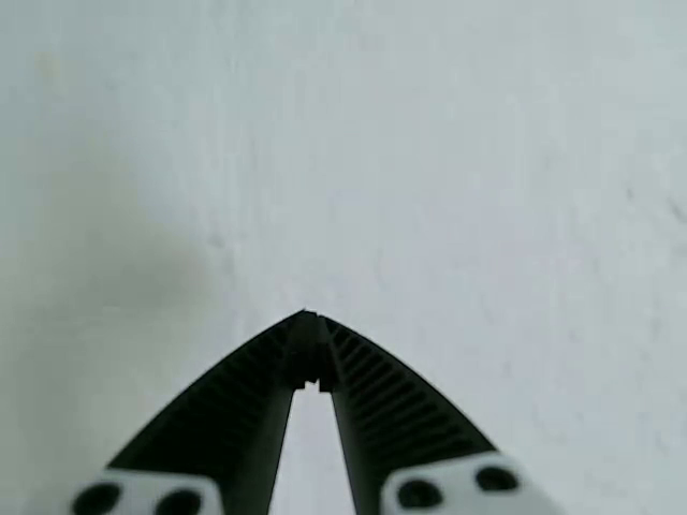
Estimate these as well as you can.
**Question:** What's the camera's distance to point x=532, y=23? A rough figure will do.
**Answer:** Approximately 9 inches.

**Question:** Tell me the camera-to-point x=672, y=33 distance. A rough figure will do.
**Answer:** Approximately 9 inches.

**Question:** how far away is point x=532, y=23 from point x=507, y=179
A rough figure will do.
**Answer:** Approximately 3 inches.

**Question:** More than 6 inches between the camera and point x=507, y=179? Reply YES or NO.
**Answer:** YES.

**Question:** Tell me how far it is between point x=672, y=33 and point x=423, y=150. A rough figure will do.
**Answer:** Approximately 5 inches.

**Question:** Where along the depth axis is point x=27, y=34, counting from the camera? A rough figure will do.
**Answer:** Approximately 11 inches.

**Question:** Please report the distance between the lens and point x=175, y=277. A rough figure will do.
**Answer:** Approximately 10 inches.

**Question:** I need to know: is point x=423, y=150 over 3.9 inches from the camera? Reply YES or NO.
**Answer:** YES.

